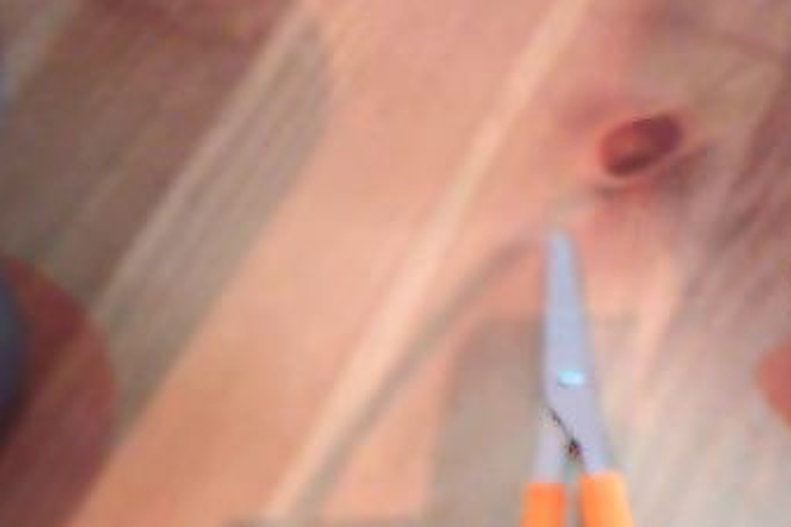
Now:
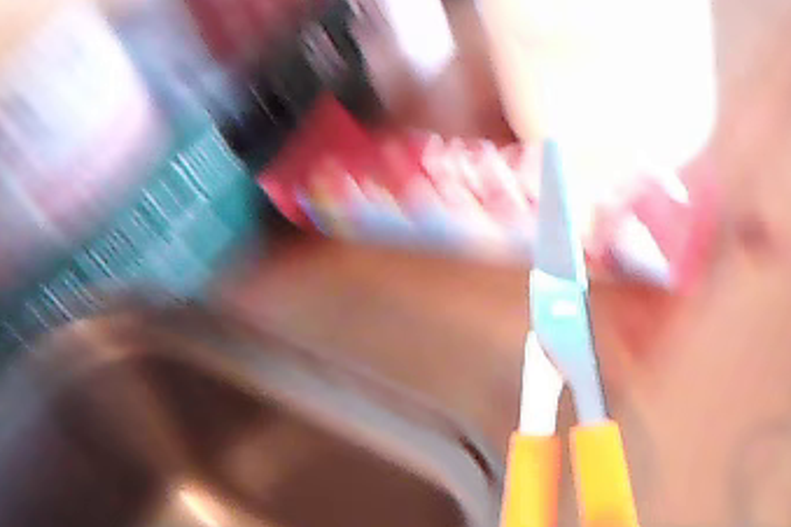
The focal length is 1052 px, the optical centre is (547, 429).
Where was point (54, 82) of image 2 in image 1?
out of view
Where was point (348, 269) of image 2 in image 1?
out of view
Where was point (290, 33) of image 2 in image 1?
out of view
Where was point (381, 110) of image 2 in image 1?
out of view
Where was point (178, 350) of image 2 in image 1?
out of view
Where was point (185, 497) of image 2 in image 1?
out of view
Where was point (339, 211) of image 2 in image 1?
out of view
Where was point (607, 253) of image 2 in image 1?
out of view
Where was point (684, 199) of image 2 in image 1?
out of view
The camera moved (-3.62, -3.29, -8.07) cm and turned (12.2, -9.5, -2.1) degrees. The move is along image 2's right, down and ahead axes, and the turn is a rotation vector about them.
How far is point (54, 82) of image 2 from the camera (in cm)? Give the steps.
Match in image 1: out of view, so can't triangulate
Depth ≈ 30.0 cm
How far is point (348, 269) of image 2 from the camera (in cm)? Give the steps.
Match in image 1: out of view, so can't triangulate
Depth ≈ 37.0 cm
